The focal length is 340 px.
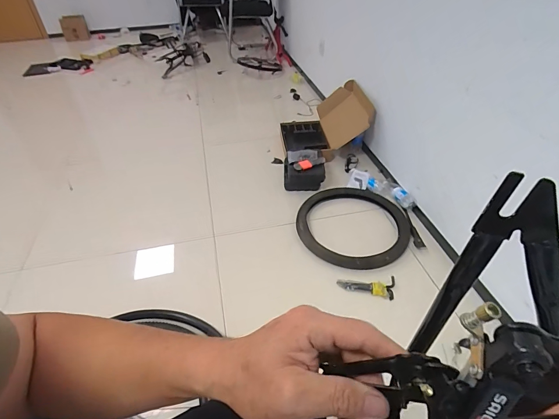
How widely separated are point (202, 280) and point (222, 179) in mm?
818

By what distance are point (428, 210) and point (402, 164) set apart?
29.1 cm

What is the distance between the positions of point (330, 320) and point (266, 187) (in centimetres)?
180.8

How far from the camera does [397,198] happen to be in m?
1.55

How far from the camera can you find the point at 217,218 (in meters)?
2.23

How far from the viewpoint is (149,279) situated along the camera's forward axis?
148.0 centimetres

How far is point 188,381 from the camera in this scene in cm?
26.6

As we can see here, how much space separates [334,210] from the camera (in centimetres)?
158.4

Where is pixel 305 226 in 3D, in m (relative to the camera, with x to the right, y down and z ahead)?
(0.114, 0.073, 1.458)

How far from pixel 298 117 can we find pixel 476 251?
215.9 cm

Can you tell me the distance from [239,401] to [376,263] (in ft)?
3.78

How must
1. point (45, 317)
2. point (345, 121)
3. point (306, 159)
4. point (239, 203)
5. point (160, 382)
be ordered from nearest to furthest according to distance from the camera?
point (160, 382), point (45, 317), point (306, 159), point (345, 121), point (239, 203)

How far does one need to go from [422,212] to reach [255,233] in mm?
738

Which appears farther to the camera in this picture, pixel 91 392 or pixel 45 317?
pixel 45 317

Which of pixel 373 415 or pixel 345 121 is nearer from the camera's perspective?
pixel 373 415

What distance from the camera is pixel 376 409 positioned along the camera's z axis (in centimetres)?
22.4

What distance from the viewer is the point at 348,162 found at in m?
1.83

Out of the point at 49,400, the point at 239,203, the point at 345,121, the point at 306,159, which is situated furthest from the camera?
the point at 239,203

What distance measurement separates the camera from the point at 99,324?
1.100 feet

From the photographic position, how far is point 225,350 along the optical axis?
0.868 feet

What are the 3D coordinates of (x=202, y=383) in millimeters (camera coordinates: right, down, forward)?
(-60, 134, 260)

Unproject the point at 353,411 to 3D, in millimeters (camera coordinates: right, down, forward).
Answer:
(48, 130, 222)

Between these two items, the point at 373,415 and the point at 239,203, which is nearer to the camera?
the point at 373,415
